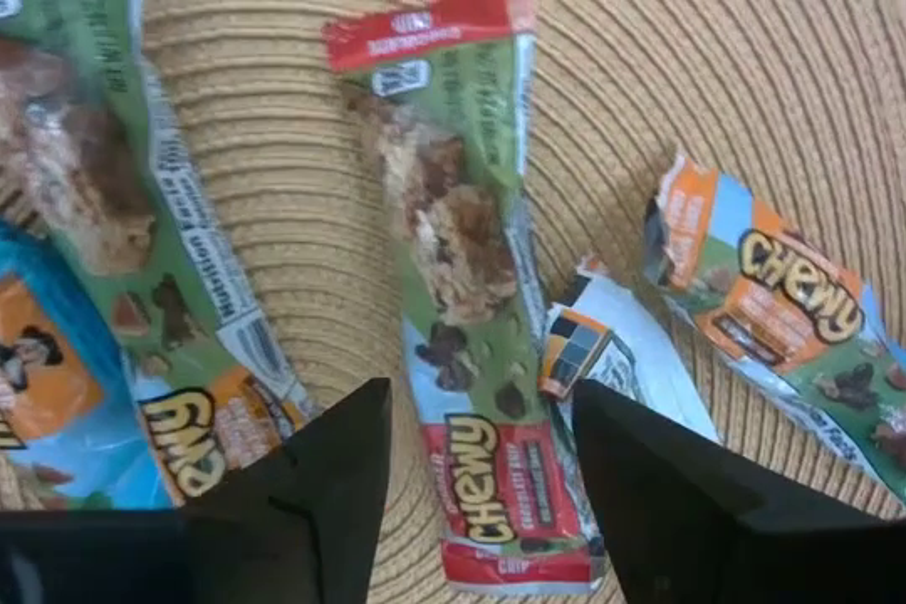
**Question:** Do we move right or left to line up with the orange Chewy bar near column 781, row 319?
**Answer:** The lateral correction needed for the orange Chewy bar near column 781, row 319 is to the right.

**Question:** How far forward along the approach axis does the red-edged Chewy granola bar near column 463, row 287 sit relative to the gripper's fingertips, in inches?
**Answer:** Looking down the gripper's axis, the fingertips are behind the red-edged Chewy granola bar near column 463, row 287 by 0.4 inches.

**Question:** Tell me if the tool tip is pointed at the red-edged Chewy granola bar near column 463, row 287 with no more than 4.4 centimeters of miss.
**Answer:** Yes.

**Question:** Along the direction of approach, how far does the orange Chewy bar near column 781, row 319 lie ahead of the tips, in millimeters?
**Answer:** Looking down the gripper's axis, the fingertips are behind the orange Chewy bar near column 781, row 319 by 20 millimeters.

